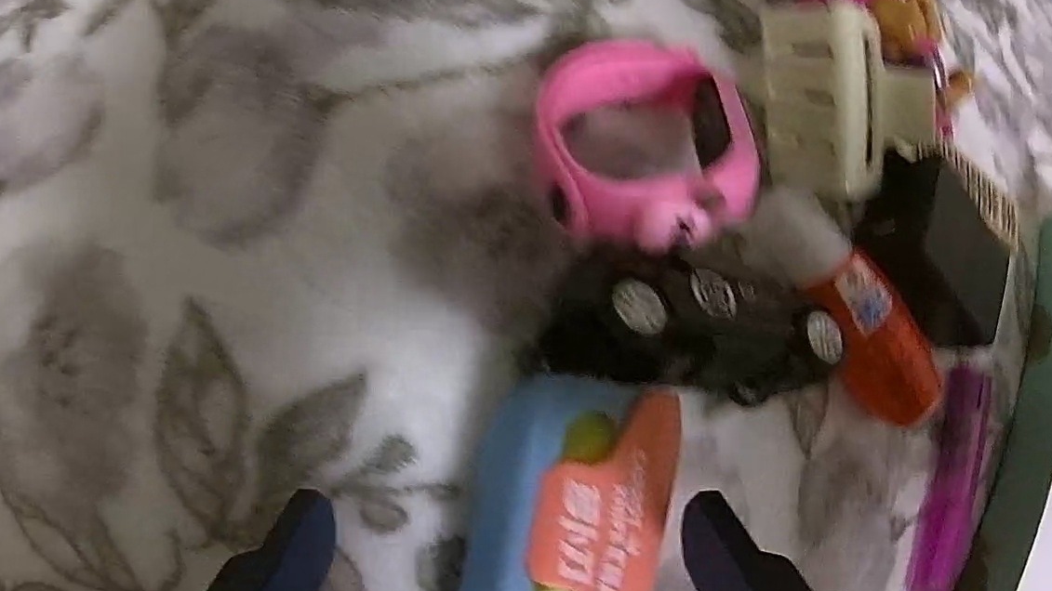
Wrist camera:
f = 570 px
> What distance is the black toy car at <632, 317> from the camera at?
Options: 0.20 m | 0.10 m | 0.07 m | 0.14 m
0.10 m
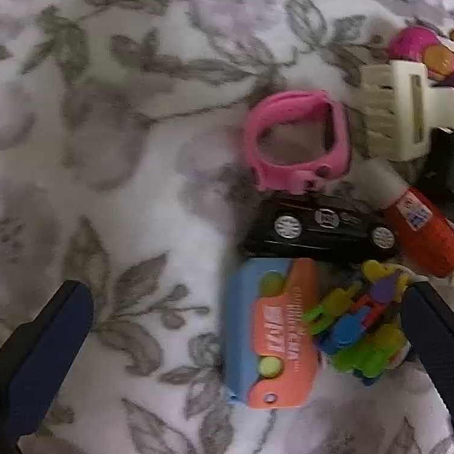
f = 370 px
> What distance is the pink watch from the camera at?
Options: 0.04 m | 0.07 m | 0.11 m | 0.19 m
0.19 m
